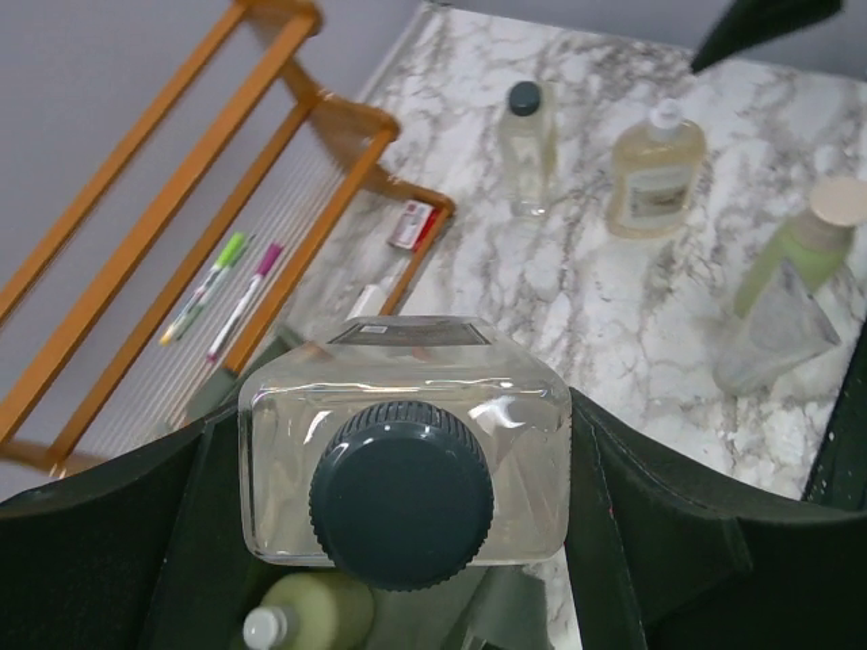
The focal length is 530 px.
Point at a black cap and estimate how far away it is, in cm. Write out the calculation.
Location: (403, 461)
Edges: (400, 401), (400, 589)
Size in pixels = 589 - 401 = 188 px
Real size: about 3.5 cm
Distance = focal length * real size / size in pixels = 530 * 3.5 / 188 = 9.9 cm
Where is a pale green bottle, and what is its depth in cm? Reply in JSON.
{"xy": [319, 616], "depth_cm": 45.3}
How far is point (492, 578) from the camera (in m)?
0.276
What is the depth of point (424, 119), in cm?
79.8
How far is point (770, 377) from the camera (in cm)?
48.9
